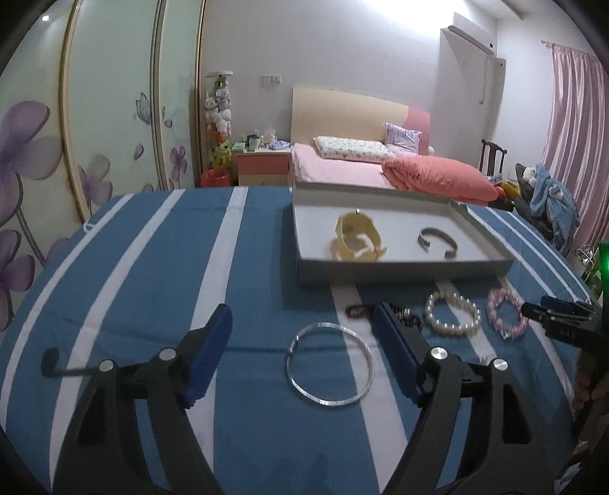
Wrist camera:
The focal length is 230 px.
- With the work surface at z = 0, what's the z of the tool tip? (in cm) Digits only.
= 6.4
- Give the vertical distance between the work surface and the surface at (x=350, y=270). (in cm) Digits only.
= 2.5
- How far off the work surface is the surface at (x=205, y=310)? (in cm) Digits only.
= 0.0
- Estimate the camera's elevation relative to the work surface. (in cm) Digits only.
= 16.8
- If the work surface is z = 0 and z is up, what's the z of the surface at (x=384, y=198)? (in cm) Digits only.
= 1.9
